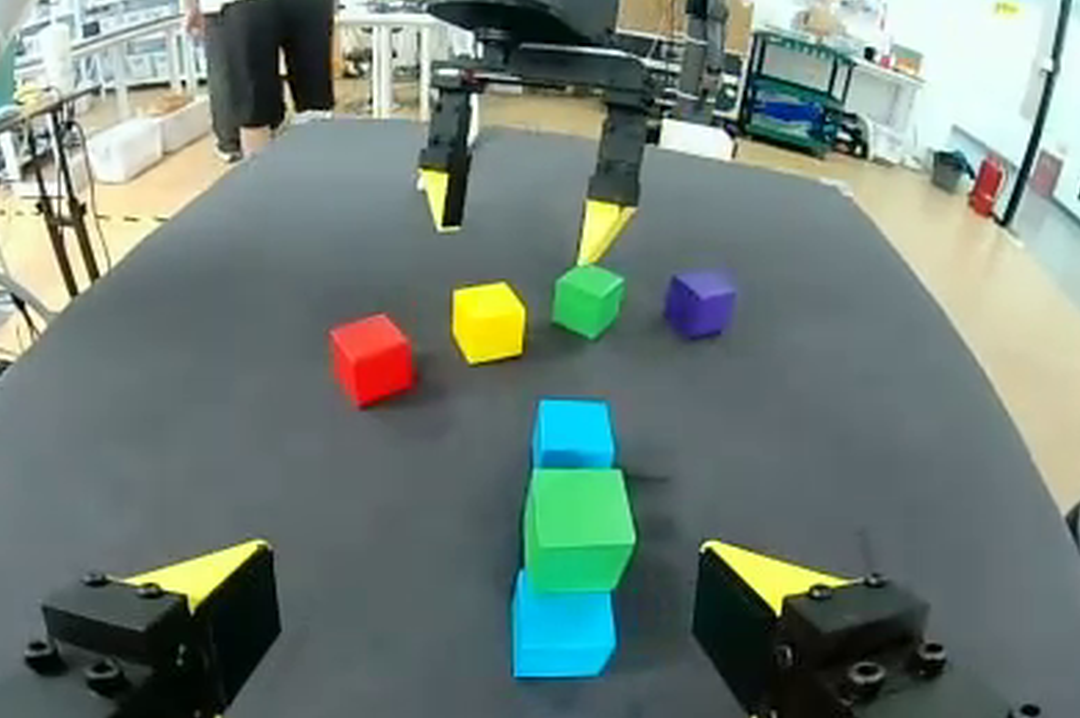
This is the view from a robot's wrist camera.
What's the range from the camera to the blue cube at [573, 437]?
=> roughly 0.237 m
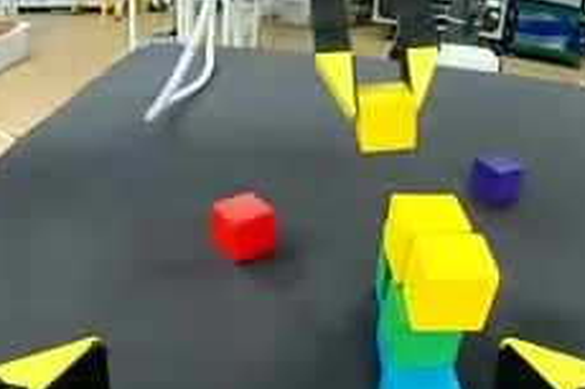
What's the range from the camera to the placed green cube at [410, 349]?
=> roughly 0.217 m
